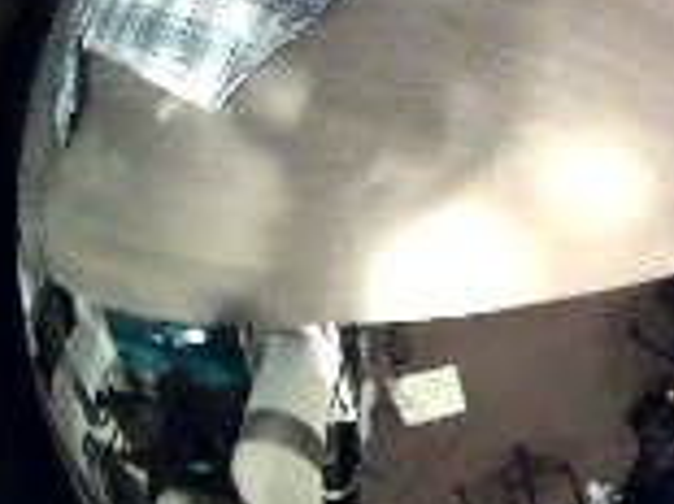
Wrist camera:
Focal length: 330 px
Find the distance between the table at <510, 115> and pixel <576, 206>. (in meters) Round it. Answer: 0.11
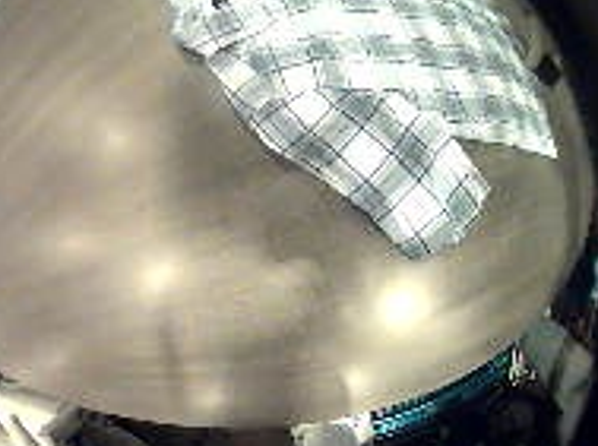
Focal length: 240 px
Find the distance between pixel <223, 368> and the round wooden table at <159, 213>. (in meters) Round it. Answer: 0.20
